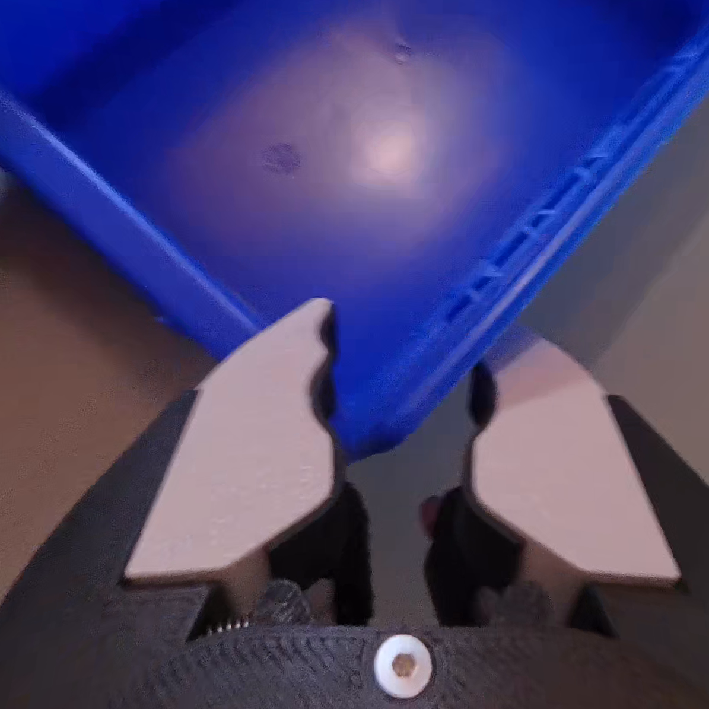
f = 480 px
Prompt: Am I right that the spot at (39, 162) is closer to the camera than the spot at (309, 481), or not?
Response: no

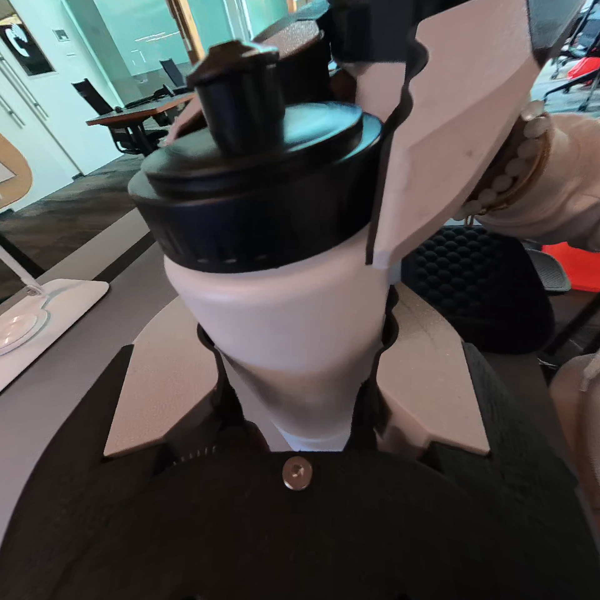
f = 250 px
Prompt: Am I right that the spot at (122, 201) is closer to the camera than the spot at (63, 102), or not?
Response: yes

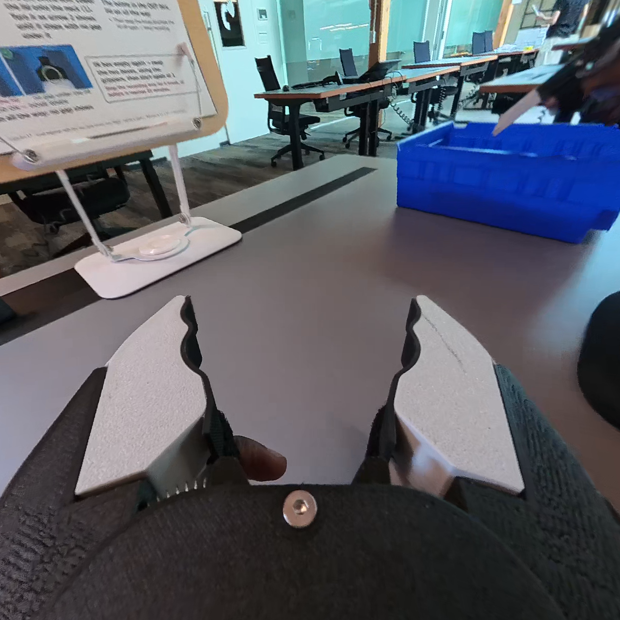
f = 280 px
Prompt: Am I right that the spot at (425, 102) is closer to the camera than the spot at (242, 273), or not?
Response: no

